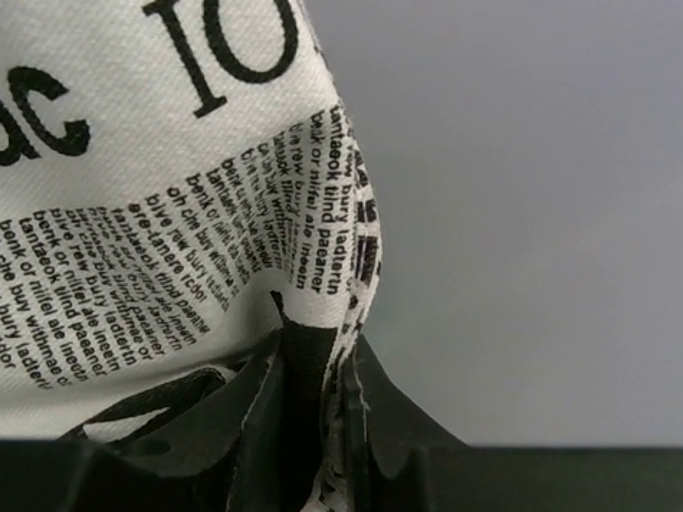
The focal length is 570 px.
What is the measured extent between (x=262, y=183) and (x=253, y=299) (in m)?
0.031

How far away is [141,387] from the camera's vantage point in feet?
0.469

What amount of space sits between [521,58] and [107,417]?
169mm

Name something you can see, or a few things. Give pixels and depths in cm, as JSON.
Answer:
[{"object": "cloth", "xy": [98, 189], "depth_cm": 10.9}]

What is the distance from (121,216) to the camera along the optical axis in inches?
4.45

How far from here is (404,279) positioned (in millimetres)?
222

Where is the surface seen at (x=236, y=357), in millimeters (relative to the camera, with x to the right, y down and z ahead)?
(-26, 25, 140)

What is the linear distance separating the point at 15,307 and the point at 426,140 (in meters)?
0.146

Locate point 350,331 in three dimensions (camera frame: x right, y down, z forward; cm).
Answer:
(0.2, 1.6, 12.0)

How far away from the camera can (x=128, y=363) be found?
137mm

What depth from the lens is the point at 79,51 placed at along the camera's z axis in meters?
0.094

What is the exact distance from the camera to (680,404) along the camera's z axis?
6.74 inches

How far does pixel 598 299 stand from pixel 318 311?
0.112 meters

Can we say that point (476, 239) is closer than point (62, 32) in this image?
No

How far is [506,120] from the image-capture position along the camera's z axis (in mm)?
195

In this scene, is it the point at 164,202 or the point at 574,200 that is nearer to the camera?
the point at 164,202

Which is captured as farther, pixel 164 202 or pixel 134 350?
pixel 134 350

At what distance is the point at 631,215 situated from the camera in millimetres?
176
